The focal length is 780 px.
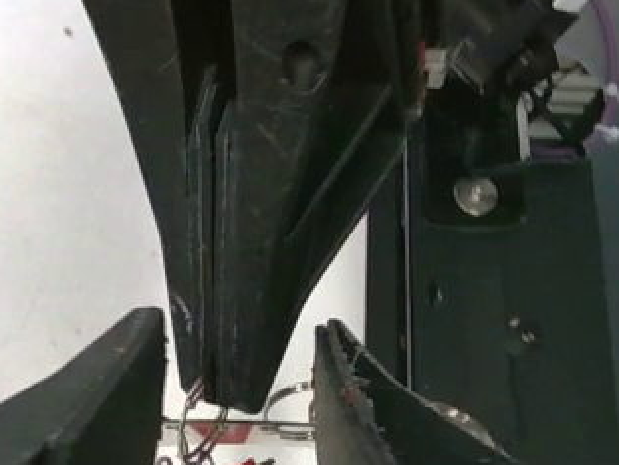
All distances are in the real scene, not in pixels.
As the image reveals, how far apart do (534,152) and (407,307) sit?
0.153 meters

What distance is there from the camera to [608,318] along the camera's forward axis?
21.05 inches

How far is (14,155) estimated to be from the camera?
0.559 m

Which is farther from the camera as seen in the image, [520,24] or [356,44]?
[520,24]

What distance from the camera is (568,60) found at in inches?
23.83

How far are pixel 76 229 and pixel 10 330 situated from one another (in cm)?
8.2

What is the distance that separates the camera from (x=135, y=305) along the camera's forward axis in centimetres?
52.3

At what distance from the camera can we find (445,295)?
0.537 metres

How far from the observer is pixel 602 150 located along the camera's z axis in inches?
22.99

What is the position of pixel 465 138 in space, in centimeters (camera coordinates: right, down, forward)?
(11.1, -6.7, 56.7)

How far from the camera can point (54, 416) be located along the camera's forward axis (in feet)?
0.300

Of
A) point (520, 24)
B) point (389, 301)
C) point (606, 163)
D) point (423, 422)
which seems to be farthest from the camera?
point (606, 163)

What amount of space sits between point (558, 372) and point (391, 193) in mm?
165

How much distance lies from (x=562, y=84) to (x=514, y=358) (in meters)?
0.216

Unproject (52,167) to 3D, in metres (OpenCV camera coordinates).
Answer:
(-0.187, -0.047, 0.557)

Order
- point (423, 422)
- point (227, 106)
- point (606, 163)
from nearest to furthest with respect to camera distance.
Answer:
point (423, 422)
point (227, 106)
point (606, 163)

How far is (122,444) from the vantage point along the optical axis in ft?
0.363

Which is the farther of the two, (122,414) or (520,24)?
(520,24)

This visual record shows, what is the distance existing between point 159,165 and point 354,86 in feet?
0.148

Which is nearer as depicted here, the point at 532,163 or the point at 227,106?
the point at 227,106

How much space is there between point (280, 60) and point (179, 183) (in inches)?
1.37

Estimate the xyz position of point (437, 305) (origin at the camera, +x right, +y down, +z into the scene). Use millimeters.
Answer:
(86, 49, 535)

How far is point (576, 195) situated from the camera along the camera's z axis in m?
0.566
